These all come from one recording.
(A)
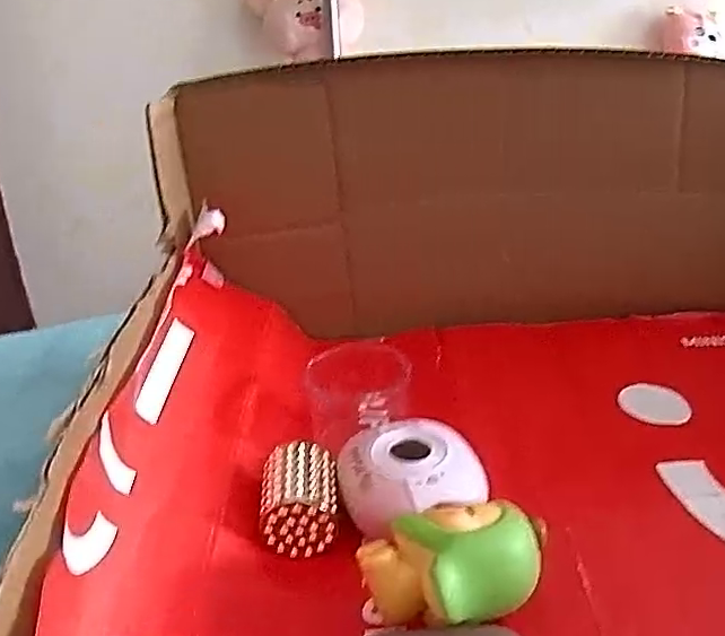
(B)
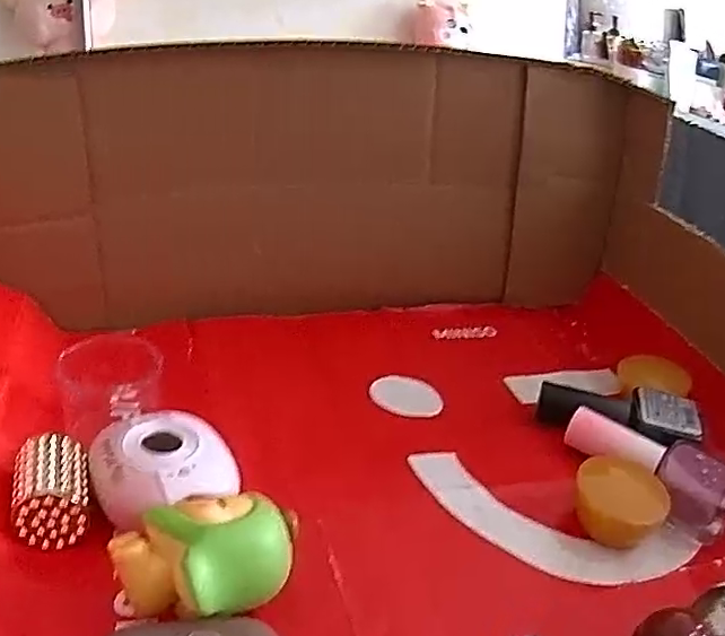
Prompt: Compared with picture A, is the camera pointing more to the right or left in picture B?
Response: Right.

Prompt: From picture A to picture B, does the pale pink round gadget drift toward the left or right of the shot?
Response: Left.

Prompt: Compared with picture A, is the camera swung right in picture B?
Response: Yes.

